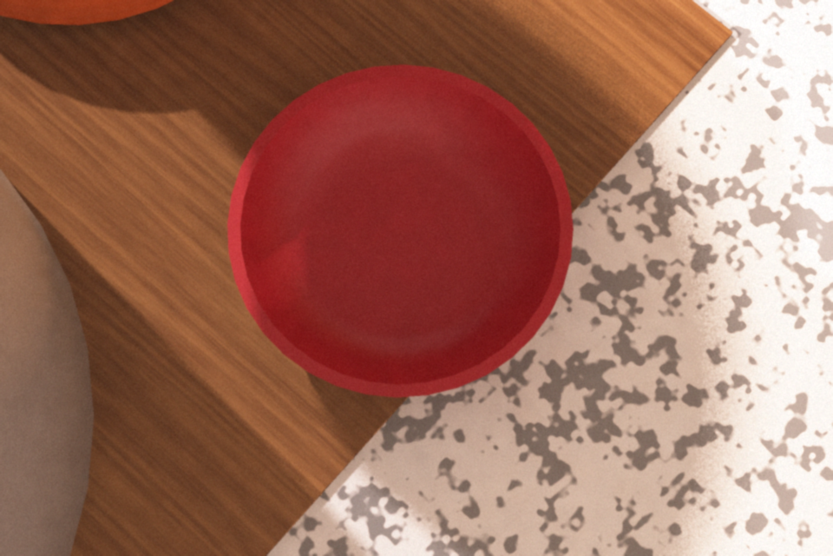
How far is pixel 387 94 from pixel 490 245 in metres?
0.044

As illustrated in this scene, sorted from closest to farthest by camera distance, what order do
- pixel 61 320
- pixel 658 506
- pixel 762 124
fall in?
pixel 61 320, pixel 658 506, pixel 762 124

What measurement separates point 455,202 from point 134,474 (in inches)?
3.96

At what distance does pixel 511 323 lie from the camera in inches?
14.24

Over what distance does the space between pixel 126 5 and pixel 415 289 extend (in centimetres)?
10.1

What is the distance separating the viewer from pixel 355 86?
372mm

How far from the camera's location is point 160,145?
1.270 feet

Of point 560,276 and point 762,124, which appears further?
point 762,124

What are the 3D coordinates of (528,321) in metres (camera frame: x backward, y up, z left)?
(-0.356, -0.010, -0.026)

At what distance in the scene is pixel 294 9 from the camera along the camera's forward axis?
39.6 cm

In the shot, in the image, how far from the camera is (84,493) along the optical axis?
0.364 metres

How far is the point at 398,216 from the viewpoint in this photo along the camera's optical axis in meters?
0.378

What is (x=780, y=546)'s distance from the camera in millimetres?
364

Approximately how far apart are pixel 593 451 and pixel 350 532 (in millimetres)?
61

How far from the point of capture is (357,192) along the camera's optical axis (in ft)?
1.246

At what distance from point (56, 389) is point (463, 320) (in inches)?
3.86

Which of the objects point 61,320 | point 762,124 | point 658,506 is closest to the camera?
point 61,320

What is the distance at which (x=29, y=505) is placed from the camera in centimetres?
31.4

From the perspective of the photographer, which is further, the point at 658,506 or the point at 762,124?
the point at 762,124

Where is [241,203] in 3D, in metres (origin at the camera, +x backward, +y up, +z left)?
(-0.364, 0.017, 0.041)

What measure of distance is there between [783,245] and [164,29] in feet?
0.539

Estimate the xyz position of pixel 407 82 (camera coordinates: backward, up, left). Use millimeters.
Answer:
(-373, 47, 2)
